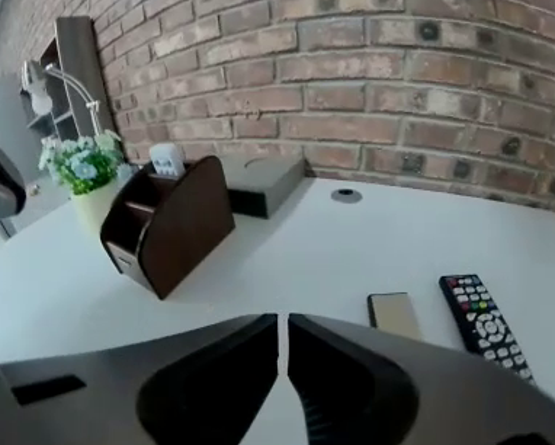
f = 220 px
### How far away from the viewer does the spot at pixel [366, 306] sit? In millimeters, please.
213

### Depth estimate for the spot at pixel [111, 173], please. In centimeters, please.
35.2

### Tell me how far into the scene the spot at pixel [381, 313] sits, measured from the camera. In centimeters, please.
18.8

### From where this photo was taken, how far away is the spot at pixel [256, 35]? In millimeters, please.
356

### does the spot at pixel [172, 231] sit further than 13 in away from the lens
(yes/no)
no

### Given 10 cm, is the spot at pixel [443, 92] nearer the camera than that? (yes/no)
no

